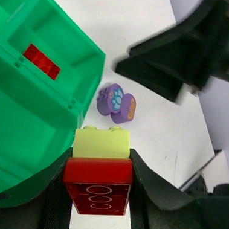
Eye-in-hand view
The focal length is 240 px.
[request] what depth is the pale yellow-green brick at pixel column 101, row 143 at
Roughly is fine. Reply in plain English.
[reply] Close to 13cm.
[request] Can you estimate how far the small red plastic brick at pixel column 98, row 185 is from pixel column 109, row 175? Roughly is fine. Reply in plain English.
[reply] About 1cm, straight-line.
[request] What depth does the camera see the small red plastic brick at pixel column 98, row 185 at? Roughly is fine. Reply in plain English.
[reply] About 12cm.
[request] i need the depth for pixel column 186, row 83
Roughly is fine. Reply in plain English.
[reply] Around 23cm.
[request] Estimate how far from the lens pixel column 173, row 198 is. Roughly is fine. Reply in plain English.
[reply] Its depth is about 7cm.
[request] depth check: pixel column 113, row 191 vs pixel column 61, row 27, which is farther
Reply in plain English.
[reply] My answer is pixel column 61, row 27.
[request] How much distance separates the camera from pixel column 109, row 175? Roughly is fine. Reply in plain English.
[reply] Approximately 11cm.
